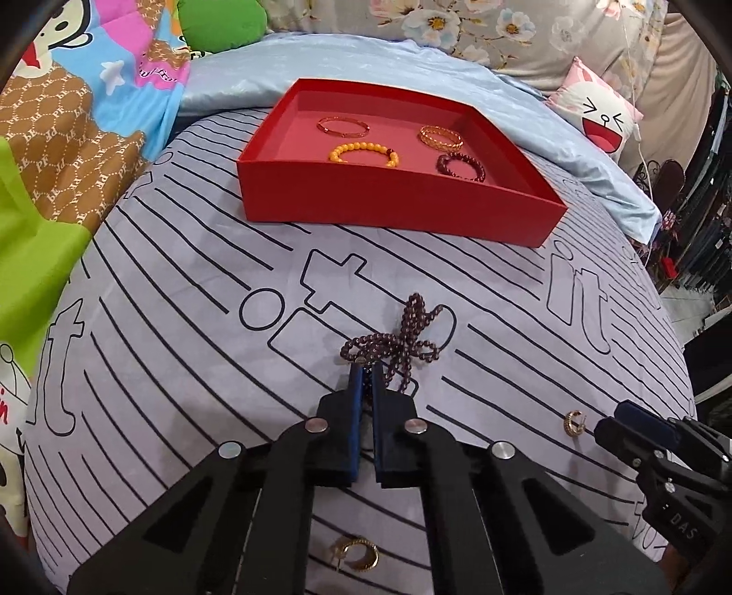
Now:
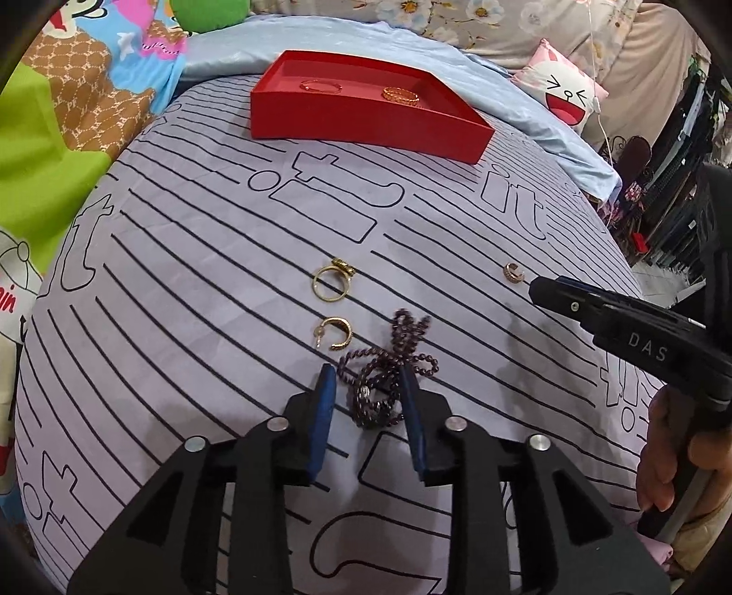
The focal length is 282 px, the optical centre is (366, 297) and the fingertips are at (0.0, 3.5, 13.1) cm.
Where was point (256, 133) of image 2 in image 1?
[251, 216]
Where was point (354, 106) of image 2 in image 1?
[386, 180]
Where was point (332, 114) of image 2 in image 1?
[355, 189]
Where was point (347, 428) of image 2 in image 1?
out of view
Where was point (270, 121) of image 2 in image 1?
[268, 199]
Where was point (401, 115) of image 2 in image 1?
[453, 192]
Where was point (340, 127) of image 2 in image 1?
[367, 207]
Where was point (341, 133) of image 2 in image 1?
[368, 215]
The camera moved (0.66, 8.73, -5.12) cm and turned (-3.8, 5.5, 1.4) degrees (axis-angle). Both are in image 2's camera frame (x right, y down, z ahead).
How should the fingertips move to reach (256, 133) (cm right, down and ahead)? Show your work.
Same point in image 1: (251, 216)
Lens distortion: too large to triangulate
Depth by eye ≈ 21.4 cm
Right of the camera ≈ -10.1 cm
Down from the camera ≈ -15.1 cm
From the fingertips = (right, down, depth) − fingertips = (-10.1, -15.1, 21.4) − (0.0, 3.5, 13.1) = (-10.1, -18.6, 8.3) cm
Between the fingers? no
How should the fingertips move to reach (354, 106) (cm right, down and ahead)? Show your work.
Same point in image 1: (386, 180)
Lens distortion: too large to triangulate
Depth by eye ≈ 20.6 cm
Right of the camera ≈ -1.0 cm
Down from the camera ≈ -16.7 cm
From the fingertips = (right, down, depth) − fingertips = (-1.0, -16.7, 20.6) − (0.0, 3.5, 13.1) = (-1.0, -20.2, 7.5) cm
Between the fingers? no
